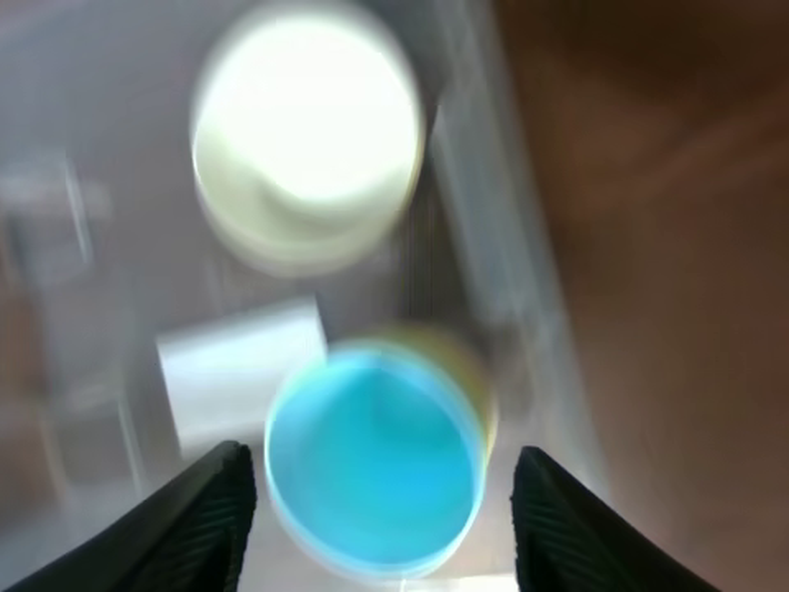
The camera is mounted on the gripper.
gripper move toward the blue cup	Left: 1 cm; down: 9 cm; forward: 9 cm
